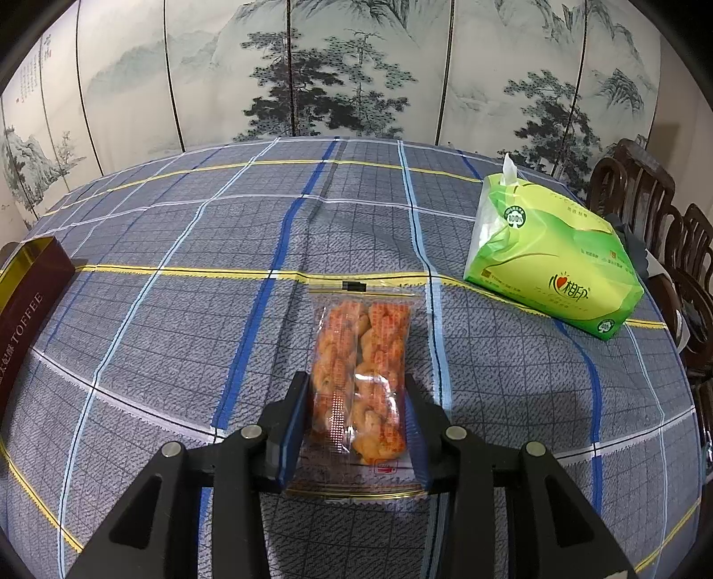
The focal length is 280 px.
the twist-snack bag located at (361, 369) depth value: 11 cm
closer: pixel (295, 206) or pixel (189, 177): Pixel (295, 206)
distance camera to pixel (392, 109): 71 cm
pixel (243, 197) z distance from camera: 25 cm
